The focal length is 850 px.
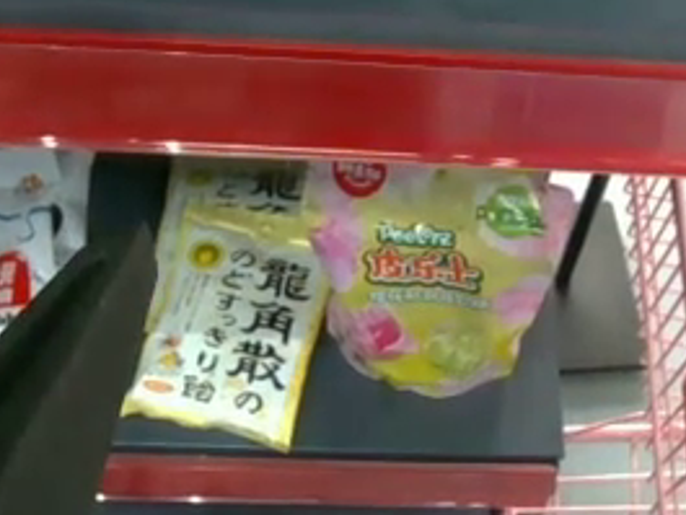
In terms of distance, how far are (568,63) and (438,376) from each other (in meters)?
0.389

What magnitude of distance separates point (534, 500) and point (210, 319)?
0.288m

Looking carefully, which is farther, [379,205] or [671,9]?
[379,205]

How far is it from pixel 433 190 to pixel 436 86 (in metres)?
0.259

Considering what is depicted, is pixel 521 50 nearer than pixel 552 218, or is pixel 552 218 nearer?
pixel 521 50

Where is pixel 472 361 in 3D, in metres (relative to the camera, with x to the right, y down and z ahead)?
(0.096, 0.077, 0.617)

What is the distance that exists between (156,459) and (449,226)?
284 millimetres

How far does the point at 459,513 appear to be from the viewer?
0.989 m

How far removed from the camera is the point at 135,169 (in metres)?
0.762

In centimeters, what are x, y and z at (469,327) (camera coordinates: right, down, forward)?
(9.0, 5.0, 58.8)

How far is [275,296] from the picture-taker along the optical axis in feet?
2.203

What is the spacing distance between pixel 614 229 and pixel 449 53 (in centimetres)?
104.4

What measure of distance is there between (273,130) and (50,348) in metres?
0.199

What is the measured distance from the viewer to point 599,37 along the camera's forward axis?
0.273m

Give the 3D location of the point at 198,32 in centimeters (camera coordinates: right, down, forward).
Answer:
(-4.6, -7.2, 27.6)

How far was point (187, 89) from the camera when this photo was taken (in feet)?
0.929

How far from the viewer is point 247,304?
0.668 meters

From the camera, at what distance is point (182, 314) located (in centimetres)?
66.1

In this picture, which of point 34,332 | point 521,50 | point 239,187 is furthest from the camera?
point 239,187

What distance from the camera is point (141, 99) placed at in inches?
11.24

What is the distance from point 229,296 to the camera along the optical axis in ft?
2.196

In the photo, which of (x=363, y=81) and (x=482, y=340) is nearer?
(x=363, y=81)

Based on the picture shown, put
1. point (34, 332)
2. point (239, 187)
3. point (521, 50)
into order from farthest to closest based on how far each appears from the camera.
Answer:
point (239, 187) > point (521, 50) > point (34, 332)
